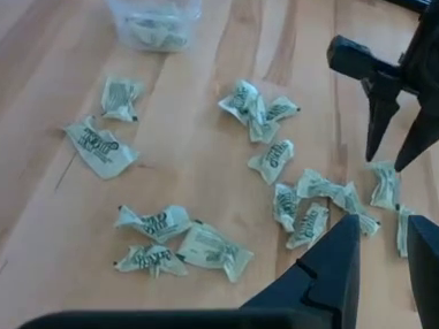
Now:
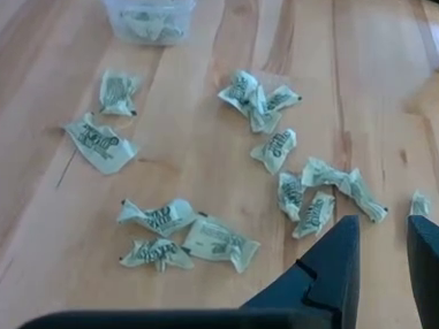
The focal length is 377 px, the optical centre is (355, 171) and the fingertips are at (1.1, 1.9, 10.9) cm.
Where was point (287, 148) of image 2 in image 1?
[284, 159]
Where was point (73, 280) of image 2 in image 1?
[68, 282]
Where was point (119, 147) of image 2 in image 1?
[118, 152]
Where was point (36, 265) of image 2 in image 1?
[31, 266]
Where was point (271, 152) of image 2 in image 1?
[268, 162]
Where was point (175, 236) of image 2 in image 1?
[170, 242]
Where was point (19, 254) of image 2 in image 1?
[13, 256]
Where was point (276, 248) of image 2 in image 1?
[269, 258]
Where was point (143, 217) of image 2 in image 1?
[139, 223]
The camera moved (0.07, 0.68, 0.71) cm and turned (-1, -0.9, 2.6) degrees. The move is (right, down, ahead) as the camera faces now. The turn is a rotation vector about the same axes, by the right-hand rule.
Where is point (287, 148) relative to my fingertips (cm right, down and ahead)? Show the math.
Same point in image 1: (284, 159)
Lens distortion: small
Without the rotation = (284, 159) rotated by (1, 0.9, -2.6) degrees = (289, 156)
Disparity in y = 156 − 148 = 8 px, too small to triangulate
Depth ≈ 35.1 cm
Right of the camera = (x − centre x) × depth ÷ focal length = (287 − 355) × 35.1 ÷ 377 = -6.3 cm
Down from the camera = (y − centre y) × depth ÷ focal length = (148 − 171) × 35.1 ÷ 377 = -2.1 cm
From the fingertips = (right, down, depth) − fingertips = (-6.3, -2.1, 35.1) − (1.1, 1.9, 10.9) = (-7.4, -4.0, 24.2) cm
If I closed now, would that point be between the fingertips? no
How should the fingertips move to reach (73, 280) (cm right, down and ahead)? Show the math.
Same point in image 1: (68, 282)
Lens distortion: small, but the parallax is too slight for a reliable depth
Depth ≈ 24.0 cm
Right of the camera ≈ -18.2 cm
Down from the camera ≈ 7.0 cm
From the fingertips = (right, down, depth) − fingertips = (-18.2, 7.0, 24.0) − (1.1, 1.9, 10.9) = (-19.3, 5.1, 13.1) cm
If I closed now, would that point be between the fingertips? no
